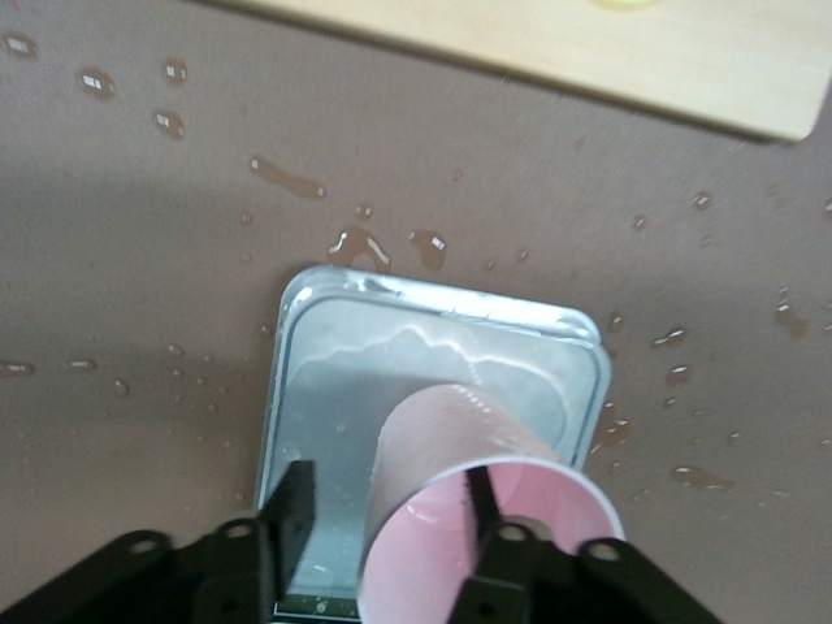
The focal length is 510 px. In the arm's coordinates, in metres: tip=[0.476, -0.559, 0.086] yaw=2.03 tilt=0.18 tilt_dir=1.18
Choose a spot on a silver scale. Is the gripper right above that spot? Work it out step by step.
Silver scale: at (313, 338)
Where the gripper would land: (382, 449)
Gap right in the image: about -0.025 m
Gap up in the image: about 0.045 m
Image right, in the arm's axes = (cos(yaw), sin(yaw)) = (cos(2.03), sin(2.03)) = (-0.443, 0.896)
Image up, in the arm's axes = (-sin(yaw), cos(yaw)) = (-0.896, -0.443)
Move = gap right * image right + gap up * image up = -0.025 * (-0.443, 0.896) + 0.045 * (-0.896, -0.443) = (-0.029, -0.042) m
New position = tip + move = (0.476, -0.559) + (-0.029, -0.042) = (0.447, -0.601) m
Length of the move = sqrt((-0.029)^2 + (-0.042)^2) = 0.051 m
Lined up (within 0.02 m)? 0.051 >= 0.02, so no
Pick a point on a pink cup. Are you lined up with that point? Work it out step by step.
Pink cup: at (442, 455)
Where the gripper would land: (382, 449)
Gap right in the image: about 0.015 m
Gap up in the image: about 0.027 m
Image right, in the arm's axes = (cos(yaw), sin(yaw)) = (cos(2.03), sin(2.03)) = (-0.443, 0.896)
Image up, in the arm's axes = (-sin(yaw), cos(yaw)) = (-0.896, -0.443)
Move = gap right * image right + gap up * image up = 0.015 * (-0.443, 0.896) + 0.027 * (-0.896, -0.443) = (-0.031, 0.001) m
New position = tip + move = (0.476, -0.559) + (-0.031, 0.001) = (0.445, -0.558) m
Length of the move = sqrt((-0.031)^2 + 0.001^2) = 0.031 m
Lined up (within 0.02 m)? 0.031 >= 0.02, so no
